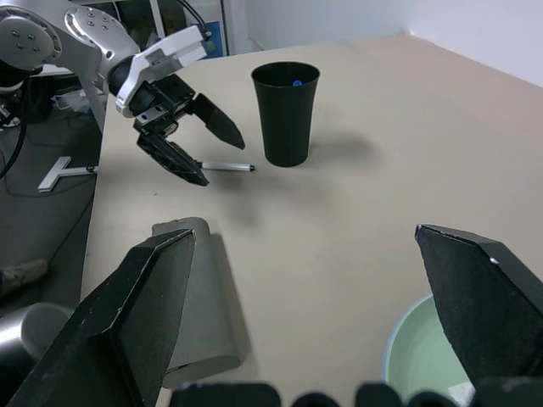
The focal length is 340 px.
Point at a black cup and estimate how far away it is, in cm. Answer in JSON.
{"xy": [287, 112], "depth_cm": 37.7}
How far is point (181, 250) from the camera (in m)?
0.091
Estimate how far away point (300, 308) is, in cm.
27.4
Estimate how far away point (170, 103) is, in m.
0.318
